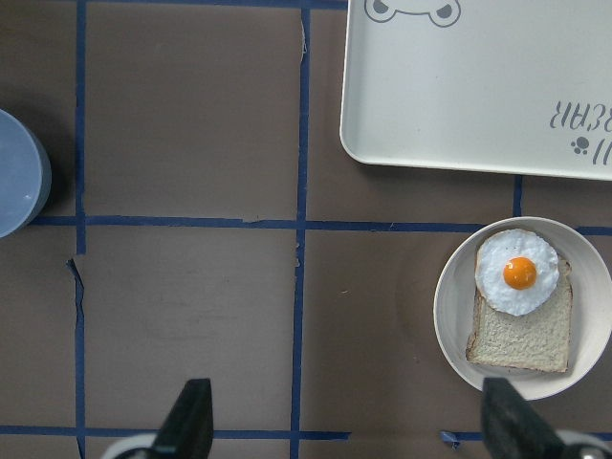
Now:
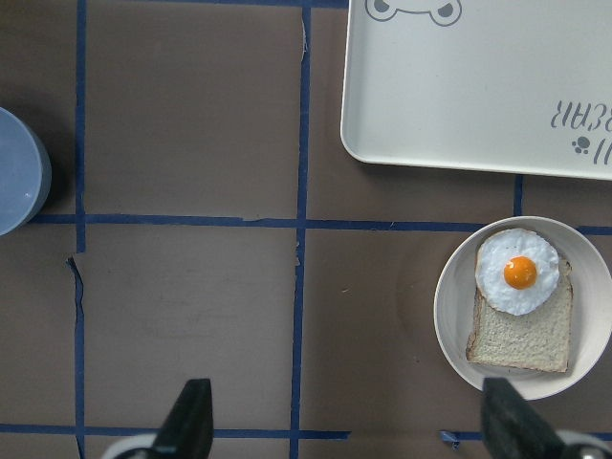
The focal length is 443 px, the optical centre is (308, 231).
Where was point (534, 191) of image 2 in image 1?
[533, 192]
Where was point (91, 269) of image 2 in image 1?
[91, 270]
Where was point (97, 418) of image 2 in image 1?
[97, 419]
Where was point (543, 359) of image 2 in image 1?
[543, 359]
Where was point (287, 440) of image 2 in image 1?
[287, 441]
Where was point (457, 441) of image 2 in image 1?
[457, 441]
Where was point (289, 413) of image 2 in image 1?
[289, 414]
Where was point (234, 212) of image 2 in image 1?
[234, 213]
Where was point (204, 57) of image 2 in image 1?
[203, 59]
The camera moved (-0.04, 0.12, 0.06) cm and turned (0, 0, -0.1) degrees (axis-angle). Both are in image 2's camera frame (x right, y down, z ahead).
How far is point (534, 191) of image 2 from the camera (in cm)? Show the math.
Same point in image 1: (533, 192)
Lens distortion: small
With the camera's turn undone = (533, 192) rotated by (0, 0, 0.1) degrees = (533, 192)
Disparity in x = 533 - 534 = -1 px, too small to triangulate
Depth by eye ≈ 49.0 cm
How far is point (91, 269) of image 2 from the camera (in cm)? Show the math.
Same point in image 1: (91, 270)
Lens distortion: small
With the camera's turn undone = (91, 270) rotated by (0, 0, 0.1) degrees = (91, 270)
Disparity in y = 270 - 269 = 1 px, too small to triangulate
Depth by eye ≈ 48.3 cm
